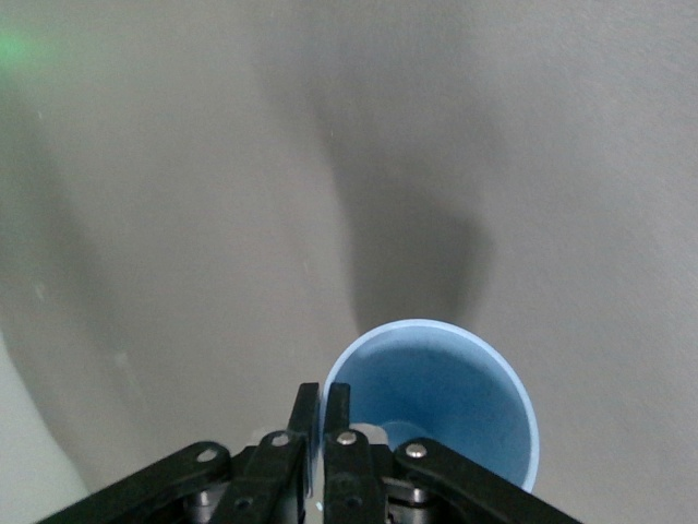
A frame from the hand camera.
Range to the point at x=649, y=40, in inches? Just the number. 6.3
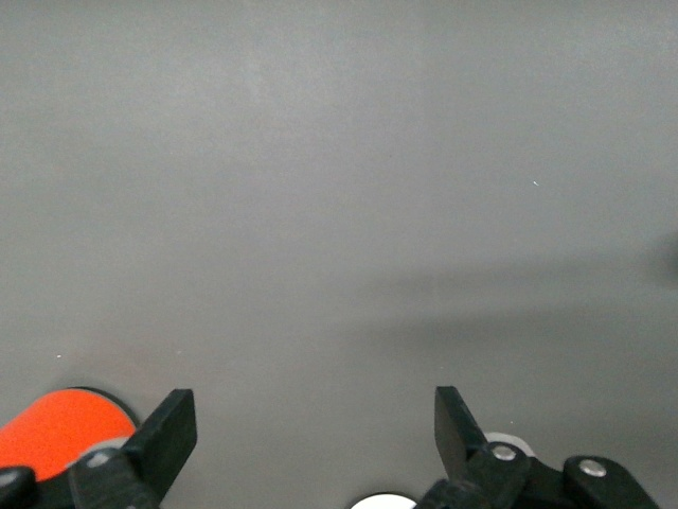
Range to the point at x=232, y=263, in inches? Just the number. 22.1
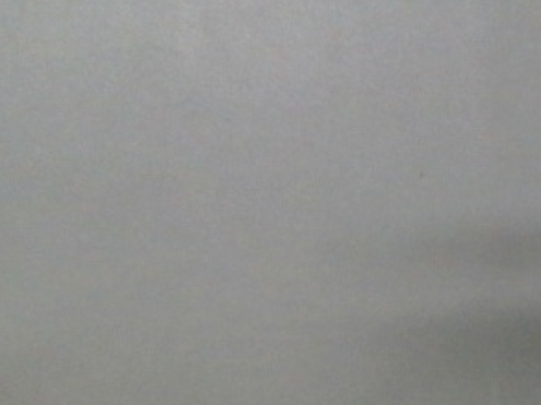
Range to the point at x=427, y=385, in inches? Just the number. 21.4
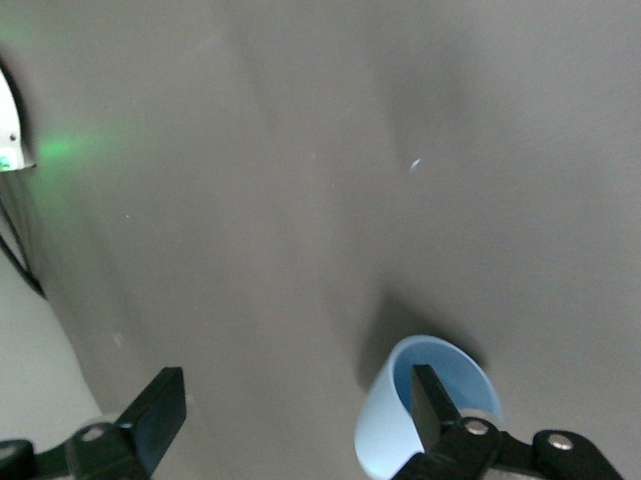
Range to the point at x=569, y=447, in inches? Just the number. 3.7
